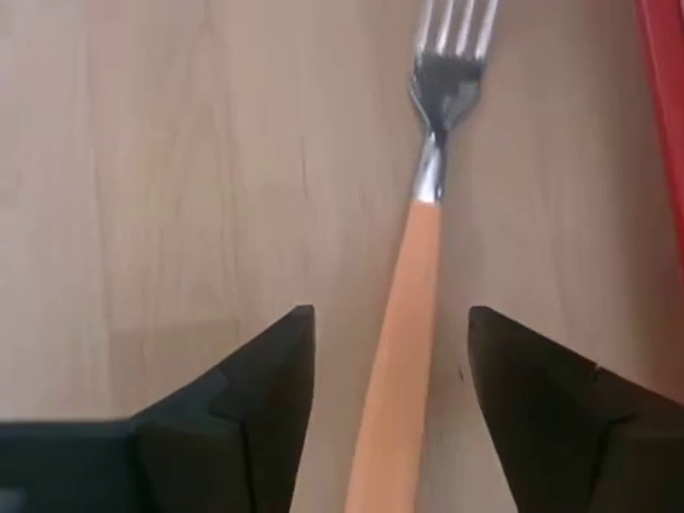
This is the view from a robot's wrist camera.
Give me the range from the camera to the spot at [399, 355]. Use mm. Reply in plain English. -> Approximately 123 mm.
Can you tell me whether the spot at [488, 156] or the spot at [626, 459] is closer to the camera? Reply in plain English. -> Pretty sure it's the spot at [626, 459].
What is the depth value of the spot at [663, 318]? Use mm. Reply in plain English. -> About 126 mm from the camera.
